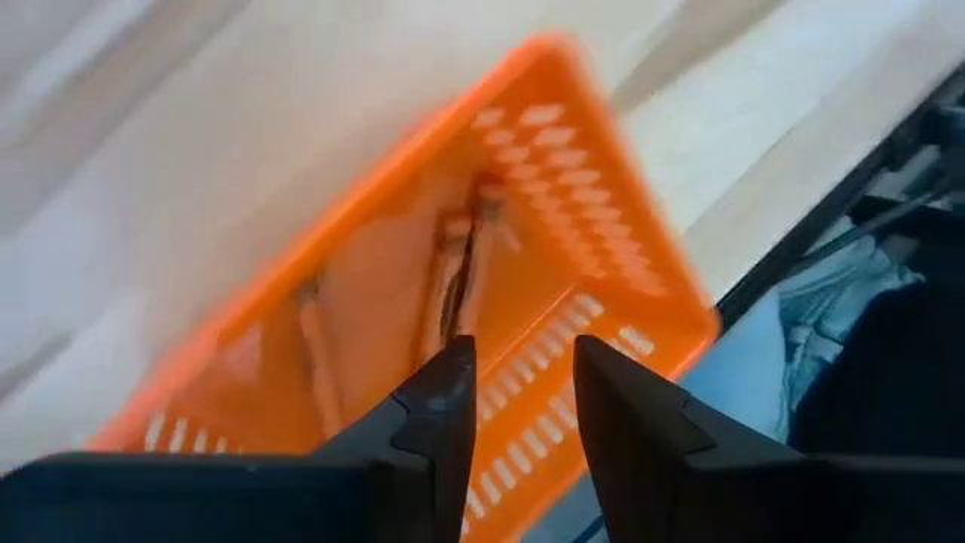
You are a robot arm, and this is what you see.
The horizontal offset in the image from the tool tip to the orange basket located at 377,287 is 0.047 m left.
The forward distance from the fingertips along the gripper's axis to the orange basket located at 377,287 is 0.060 m.
